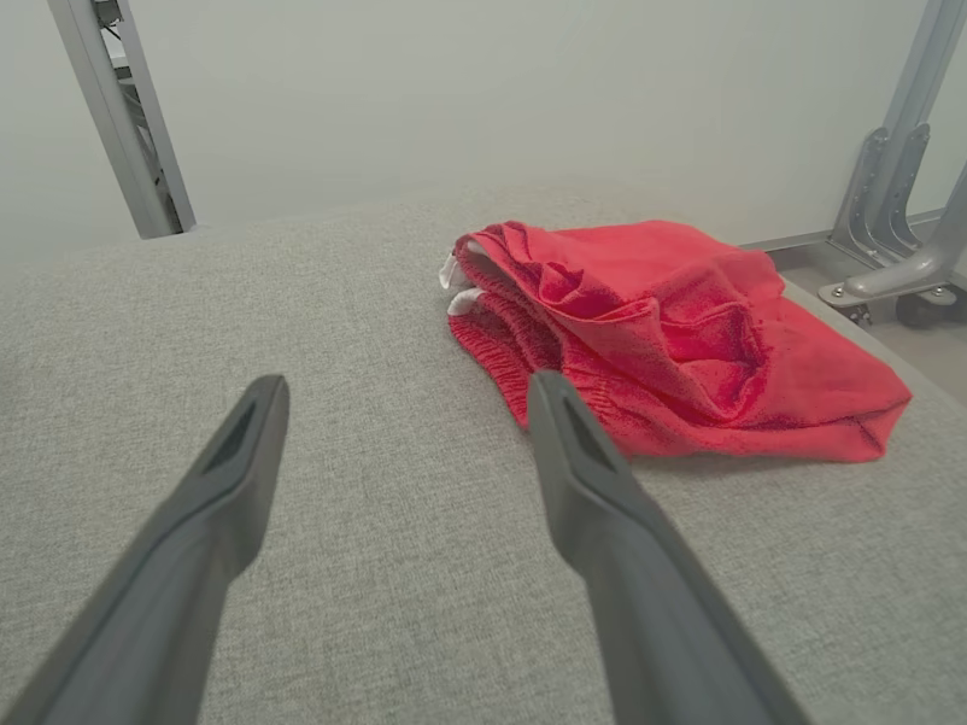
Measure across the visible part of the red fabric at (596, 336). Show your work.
Actual size ~ 16.0 cm
Endpoints: (452, 331), (855, 345)
Apparent size = sqrt((855 - 452)**2 + (345 - 331)**2) = 403 px
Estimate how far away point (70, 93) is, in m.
0.605
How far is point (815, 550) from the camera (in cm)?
18.4
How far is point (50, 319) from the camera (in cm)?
32.4
